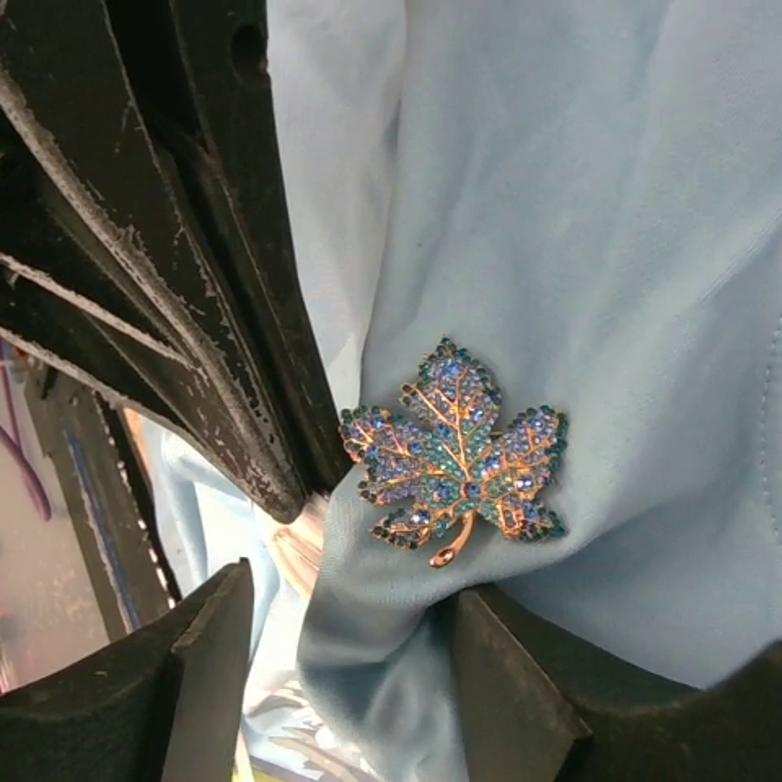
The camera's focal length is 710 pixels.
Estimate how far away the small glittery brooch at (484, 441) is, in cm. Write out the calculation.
Actual size ≈ 3.6 cm
Edges: (367, 475), (564, 419)
Size in the image = √((564 − 367)² + (475 − 419)²) = 205 px
Distance = focal length × actual size / size in the image = 710 × 3.6 / 205 = 12.5 cm
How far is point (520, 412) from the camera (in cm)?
12.7
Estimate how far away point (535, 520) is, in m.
0.119
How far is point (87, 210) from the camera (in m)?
0.101
